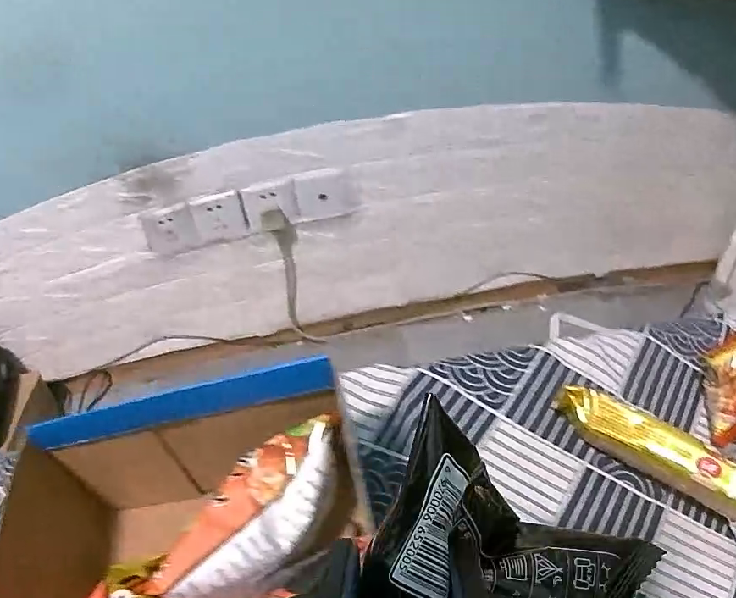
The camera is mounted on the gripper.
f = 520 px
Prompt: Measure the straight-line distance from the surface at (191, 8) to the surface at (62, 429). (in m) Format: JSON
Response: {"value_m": 0.588}

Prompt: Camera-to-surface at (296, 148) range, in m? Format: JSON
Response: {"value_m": 0.781}

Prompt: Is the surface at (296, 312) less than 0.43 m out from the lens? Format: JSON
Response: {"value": false}

